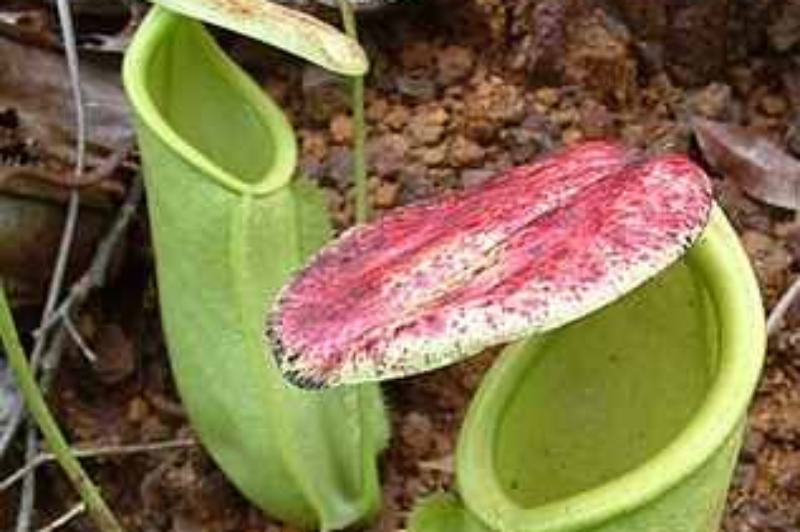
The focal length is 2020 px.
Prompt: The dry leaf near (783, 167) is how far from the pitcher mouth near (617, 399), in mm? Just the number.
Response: 142

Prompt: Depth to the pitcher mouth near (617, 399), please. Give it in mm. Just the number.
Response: 361

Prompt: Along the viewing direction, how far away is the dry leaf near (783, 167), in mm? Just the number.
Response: 480

